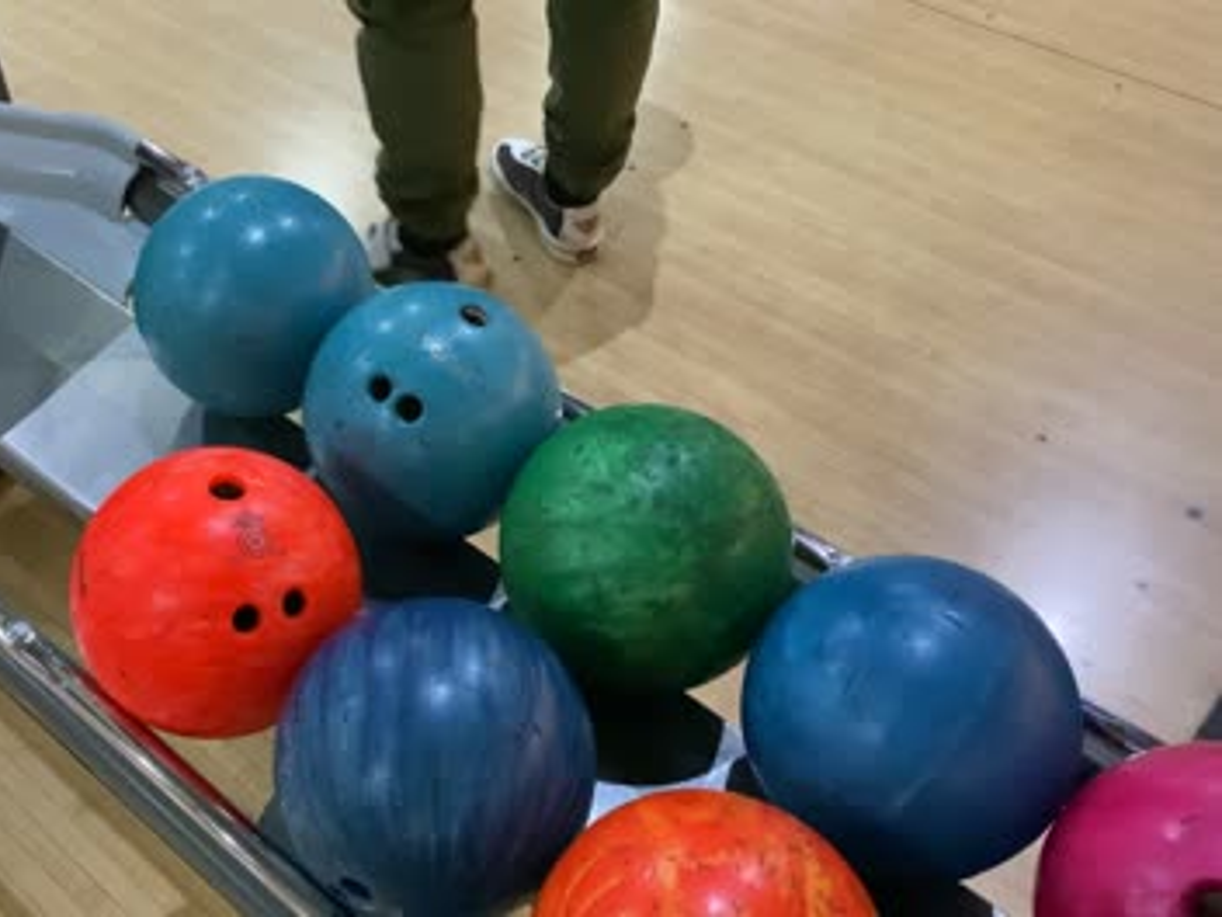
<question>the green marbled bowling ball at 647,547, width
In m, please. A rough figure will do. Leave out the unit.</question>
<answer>0.2</answer>
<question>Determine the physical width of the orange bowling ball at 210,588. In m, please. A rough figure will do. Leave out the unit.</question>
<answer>0.2</answer>
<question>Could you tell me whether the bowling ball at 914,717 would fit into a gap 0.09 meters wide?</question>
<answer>no</answer>
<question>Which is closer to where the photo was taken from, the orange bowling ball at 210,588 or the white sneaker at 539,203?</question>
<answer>orange bowling ball</answer>
